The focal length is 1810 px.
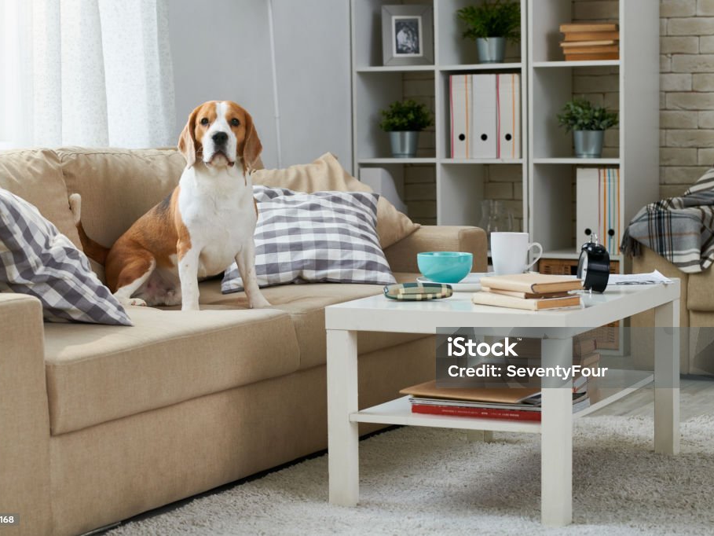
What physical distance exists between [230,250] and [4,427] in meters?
1.54

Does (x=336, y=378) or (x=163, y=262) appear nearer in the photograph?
(x=336, y=378)

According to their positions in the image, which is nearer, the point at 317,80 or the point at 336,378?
the point at 336,378

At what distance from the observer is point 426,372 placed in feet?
17.7

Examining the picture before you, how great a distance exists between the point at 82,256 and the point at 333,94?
3838mm

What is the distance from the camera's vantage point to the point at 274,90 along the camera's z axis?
715 cm

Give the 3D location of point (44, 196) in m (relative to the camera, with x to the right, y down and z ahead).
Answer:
(-0.79, -0.18, 4.57)

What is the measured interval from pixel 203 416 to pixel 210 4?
295 centimetres

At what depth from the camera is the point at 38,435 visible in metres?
3.36

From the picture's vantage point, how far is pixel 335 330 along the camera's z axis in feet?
12.5

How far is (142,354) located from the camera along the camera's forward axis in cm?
369

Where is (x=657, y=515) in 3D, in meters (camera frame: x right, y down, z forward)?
(0.62, 0.51, 3.73)

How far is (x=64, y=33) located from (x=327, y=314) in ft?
6.67

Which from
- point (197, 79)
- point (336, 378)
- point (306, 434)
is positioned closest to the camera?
point (336, 378)

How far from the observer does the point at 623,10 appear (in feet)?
22.2

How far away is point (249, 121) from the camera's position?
15.4ft

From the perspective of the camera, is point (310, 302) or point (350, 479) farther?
point (310, 302)

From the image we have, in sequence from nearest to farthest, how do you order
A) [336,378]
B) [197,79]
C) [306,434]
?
1. [336,378]
2. [306,434]
3. [197,79]

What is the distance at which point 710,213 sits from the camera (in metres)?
6.52

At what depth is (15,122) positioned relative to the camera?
5.34 m

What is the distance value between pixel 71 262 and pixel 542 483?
1116mm

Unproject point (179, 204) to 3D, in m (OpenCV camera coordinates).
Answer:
(-0.46, -0.16, 4.68)

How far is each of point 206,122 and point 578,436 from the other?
52.2 inches
